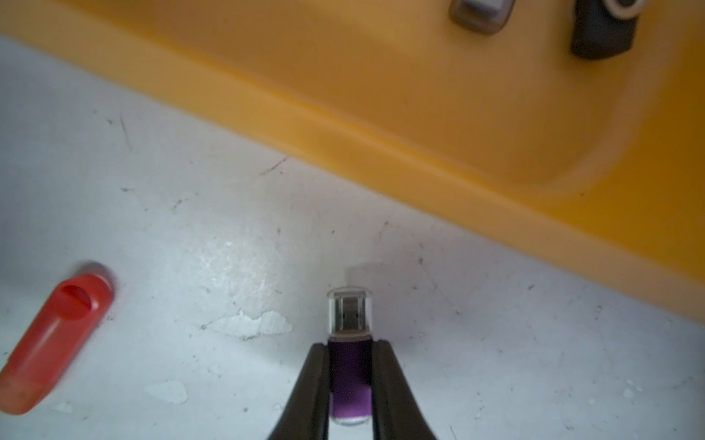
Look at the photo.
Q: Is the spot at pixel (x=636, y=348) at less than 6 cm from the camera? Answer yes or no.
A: no
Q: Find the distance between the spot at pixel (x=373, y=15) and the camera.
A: The estimated depth of the spot at pixel (x=373, y=15) from the camera is 8.6 cm.
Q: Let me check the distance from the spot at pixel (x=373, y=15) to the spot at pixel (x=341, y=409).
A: The distance separating the spot at pixel (x=373, y=15) and the spot at pixel (x=341, y=409) is roughly 12.3 cm.
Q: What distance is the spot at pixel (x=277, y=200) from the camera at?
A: The distance between the lens and the spot at pixel (x=277, y=200) is 9.7 cm.
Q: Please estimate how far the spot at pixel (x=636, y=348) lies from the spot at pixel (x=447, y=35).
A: The spot at pixel (x=447, y=35) lies at a distance from the spot at pixel (x=636, y=348) of about 15.7 cm.
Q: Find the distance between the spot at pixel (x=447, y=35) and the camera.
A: From the lens, the spot at pixel (x=447, y=35) is about 8.8 cm away.
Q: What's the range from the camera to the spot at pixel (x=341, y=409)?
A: In this image, the depth of the spot at pixel (x=341, y=409) is roughly 7.7 cm.
